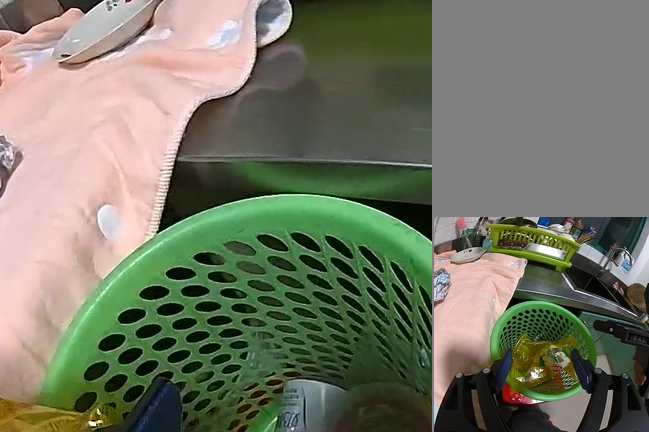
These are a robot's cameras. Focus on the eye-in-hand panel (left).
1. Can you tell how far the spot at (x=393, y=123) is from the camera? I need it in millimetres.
253 millimetres
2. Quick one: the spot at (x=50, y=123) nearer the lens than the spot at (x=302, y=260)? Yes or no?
No
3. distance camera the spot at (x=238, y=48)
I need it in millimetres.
353 millimetres
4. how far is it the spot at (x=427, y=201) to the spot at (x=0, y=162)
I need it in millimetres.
367 millimetres
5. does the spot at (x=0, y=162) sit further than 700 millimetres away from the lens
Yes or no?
No
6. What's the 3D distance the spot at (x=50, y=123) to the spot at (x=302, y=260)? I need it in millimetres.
306 millimetres
